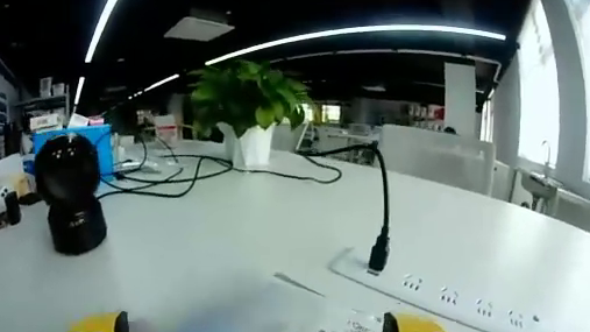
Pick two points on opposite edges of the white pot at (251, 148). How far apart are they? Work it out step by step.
Real size: about 13.4 cm
Opposite edges: (226, 145), (270, 147)
Size in the image = sqrt((270 - 226)^2 + (147 - 145)^2) = 44 px
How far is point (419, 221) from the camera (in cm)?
34.2
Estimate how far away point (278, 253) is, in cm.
26.3
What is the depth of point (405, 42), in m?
3.214
